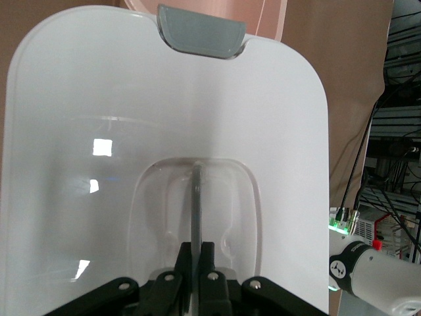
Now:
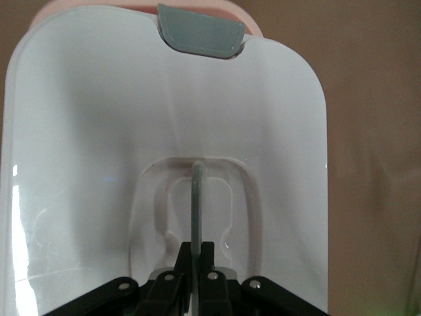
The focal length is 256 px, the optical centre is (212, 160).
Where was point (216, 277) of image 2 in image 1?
on the gripper
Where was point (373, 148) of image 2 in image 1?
[331, 66]
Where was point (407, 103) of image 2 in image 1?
[362, 47]
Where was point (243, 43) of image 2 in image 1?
moved
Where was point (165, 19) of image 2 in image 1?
moved
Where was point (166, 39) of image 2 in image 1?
moved
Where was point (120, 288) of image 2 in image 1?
on the gripper
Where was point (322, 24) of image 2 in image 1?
out of view
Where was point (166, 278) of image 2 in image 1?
on the gripper
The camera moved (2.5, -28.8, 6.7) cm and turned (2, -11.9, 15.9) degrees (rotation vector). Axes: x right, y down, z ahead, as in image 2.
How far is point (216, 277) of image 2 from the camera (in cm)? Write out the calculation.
Match in image 1: it moves with the camera, so can't triangulate
Depth ≈ 11.6 cm
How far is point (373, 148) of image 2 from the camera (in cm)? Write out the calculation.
Match in image 1: (331, 66)
Lens distortion: small
Without the rotation = (331, 66) rotated by (-2, 11.9, -15.9) degrees = (366, 26)
Shift in y = 26 − 148 = -122 px
Pixels from centre = 26 − 160 = -134 px
Depth = (focal length × move down − pixels from centre × move ahead) / shift = (256 × (-28.8) − (-134) × 6.7) / (-122) = (-7372.8 − (-897.8)) / (-122) = -6475 / (-122) = 53.1 cm
